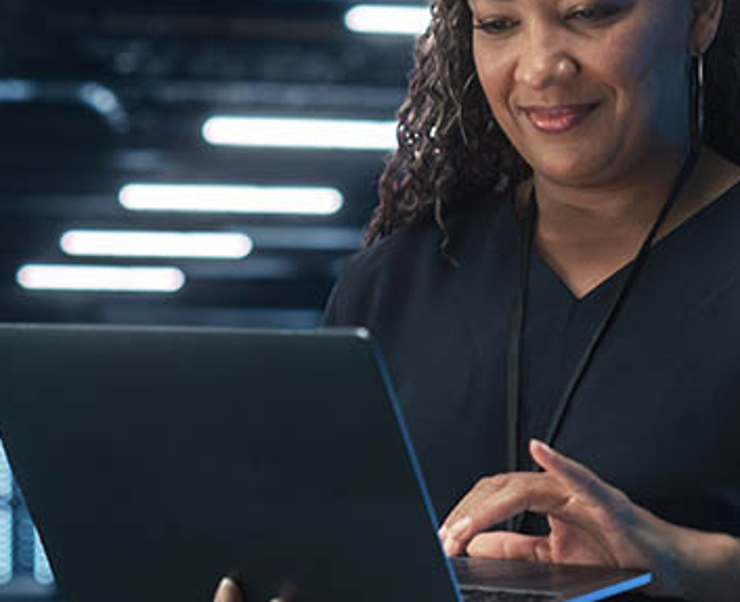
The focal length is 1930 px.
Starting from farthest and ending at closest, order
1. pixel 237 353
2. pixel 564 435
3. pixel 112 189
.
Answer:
pixel 112 189 → pixel 564 435 → pixel 237 353

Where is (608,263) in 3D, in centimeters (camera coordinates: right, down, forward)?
(19, -3, 149)

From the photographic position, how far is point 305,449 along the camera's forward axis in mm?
1167

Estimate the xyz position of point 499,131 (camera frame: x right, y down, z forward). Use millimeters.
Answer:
(110, -144, 1637)

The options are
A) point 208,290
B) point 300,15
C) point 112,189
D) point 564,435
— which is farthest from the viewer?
point 208,290

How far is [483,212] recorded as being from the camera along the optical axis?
159cm

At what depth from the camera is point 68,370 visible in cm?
124

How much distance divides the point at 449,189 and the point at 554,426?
0.28 metres

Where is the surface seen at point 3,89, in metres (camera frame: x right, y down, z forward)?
(-2.98, -1.72, 15.93)

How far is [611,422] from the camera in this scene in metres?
1.40

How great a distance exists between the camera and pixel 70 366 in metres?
1.24

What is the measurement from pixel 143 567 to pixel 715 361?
429 mm

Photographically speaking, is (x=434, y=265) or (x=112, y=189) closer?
(x=434, y=265)

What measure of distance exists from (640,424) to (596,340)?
8 centimetres

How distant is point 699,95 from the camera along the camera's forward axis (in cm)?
152

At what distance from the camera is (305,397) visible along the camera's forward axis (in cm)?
115

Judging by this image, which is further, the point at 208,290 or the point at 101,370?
the point at 208,290

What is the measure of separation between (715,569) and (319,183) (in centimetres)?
1455

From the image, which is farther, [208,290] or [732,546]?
[208,290]

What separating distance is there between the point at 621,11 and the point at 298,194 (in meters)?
14.5

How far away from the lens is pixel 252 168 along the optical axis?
16247mm

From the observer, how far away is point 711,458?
53.7 inches

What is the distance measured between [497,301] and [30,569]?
92.0 ft
